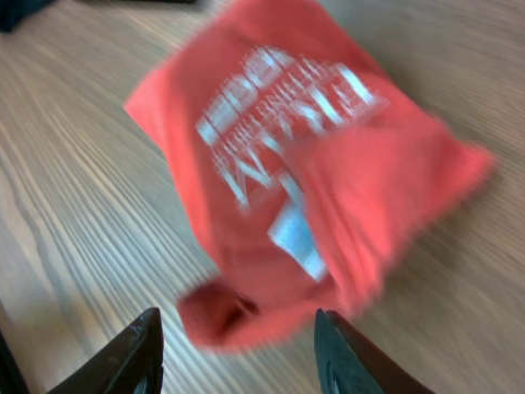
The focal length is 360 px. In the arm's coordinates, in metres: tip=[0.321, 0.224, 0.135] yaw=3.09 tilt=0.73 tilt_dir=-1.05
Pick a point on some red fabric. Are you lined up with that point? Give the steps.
Red fabric: at (270, 102)
Where the gripper would land if lowered vertically: (347, 286)
Gap right in the image ≈ -0.029 m
Gap up in the image ≈ 0.106 m
Image right, in the arm's axes = (cos(yaw), sin(yaw)) = (cos(3.09), sin(3.09)) = (-0.999, 0.052)
Image up, in the arm's axes = (-sin(yaw), cos(yaw)) = (-0.052, -0.999)
Move = gap right · image right + gap up · image up = -0.029 · (-0.999, 0.052) + 0.106 · (-0.052, -0.999) = (0.023, -0.107) m
Goal = tip + move = (0.321, 0.224) + (0.023, -0.107) = (0.344, 0.117) m
Length of the move = √(0.023² + (-0.107)²) = 0.109 m
Lined up (within 0.02 m)? 0.109 ≥ 0.02, so no
